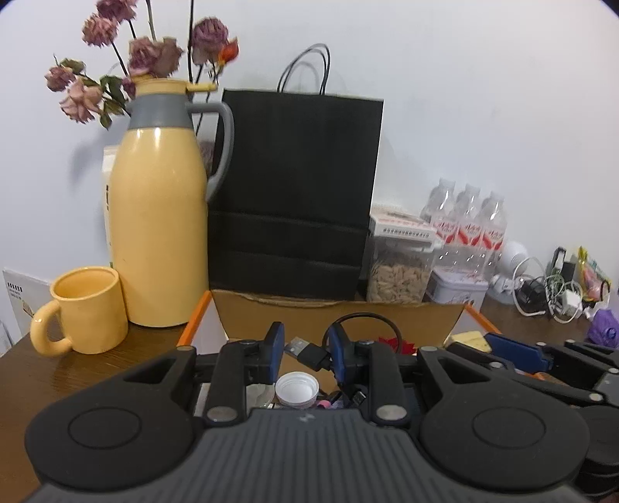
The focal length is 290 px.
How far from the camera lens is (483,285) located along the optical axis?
17.65 inches

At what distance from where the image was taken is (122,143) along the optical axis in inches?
11.15

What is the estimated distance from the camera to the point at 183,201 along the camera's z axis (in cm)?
31.3

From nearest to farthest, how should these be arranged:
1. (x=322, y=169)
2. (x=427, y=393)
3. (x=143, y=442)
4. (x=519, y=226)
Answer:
1. (x=143, y=442)
2. (x=427, y=393)
3. (x=322, y=169)
4. (x=519, y=226)

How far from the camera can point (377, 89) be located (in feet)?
1.538

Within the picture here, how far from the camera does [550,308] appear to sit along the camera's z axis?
1.571 ft

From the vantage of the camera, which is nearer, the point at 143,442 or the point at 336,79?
the point at 143,442

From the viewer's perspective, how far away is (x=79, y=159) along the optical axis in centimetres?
51.4

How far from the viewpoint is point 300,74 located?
46.3cm

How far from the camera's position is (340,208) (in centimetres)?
43.1

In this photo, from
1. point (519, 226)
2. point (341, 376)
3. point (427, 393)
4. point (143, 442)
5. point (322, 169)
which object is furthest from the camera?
point (519, 226)

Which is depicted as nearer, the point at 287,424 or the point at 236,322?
the point at 287,424

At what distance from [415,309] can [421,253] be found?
0.128m

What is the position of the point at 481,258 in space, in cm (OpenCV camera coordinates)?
(35.7, 0.0, 51.9)

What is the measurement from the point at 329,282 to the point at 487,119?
477 mm

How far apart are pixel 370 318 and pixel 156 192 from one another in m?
0.289

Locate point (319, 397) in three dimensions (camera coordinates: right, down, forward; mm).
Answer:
(11, 135, 260)

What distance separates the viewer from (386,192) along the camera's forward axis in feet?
1.758

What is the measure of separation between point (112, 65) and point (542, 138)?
3.329 ft

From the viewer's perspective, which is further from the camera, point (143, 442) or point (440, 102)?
point (440, 102)

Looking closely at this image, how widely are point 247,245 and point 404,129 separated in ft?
1.187

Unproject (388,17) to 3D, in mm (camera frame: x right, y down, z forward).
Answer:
(159, -481, 409)

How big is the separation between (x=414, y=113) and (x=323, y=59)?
0.661 ft
